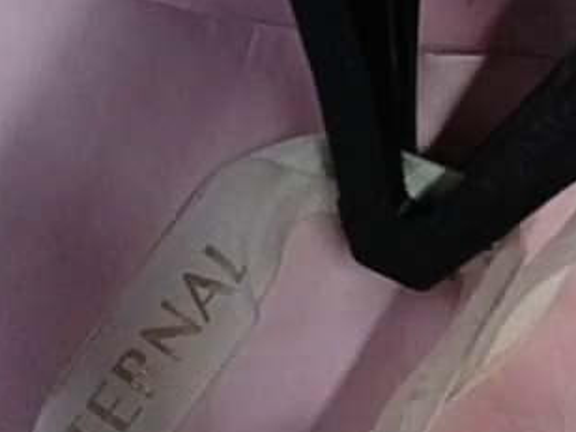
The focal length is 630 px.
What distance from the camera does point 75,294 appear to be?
0.127m

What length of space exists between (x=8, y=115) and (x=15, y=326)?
0.146 ft

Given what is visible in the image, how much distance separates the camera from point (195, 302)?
11.9 cm

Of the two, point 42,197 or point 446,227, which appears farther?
point 42,197

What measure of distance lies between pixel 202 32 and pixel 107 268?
0.054m

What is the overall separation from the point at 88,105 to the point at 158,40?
21 millimetres

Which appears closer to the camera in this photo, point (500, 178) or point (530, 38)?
point (500, 178)

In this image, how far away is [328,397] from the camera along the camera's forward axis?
115 millimetres

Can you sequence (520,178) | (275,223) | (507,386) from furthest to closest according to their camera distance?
(275,223) > (507,386) > (520,178)

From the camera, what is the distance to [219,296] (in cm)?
11.9

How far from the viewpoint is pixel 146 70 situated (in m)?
0.131

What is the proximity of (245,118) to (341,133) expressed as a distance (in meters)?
0.042

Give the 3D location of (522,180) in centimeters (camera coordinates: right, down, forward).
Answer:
(3.1, -0.4, 7.8)

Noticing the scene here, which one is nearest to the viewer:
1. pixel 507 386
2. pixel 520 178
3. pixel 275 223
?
pixel 520 178

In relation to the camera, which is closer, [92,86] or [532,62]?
[532,62]

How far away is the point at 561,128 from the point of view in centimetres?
6.9

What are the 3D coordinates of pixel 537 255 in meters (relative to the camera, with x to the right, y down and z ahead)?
(0.040, 0.007, 0.095)

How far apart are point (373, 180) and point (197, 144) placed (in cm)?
4.8

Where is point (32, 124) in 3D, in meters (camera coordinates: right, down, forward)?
(-0.055, -0.018, 0.128)

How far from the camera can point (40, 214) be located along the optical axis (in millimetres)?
127

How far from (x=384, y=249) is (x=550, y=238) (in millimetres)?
27

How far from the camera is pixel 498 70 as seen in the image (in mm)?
108

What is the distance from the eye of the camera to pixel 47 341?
125mm
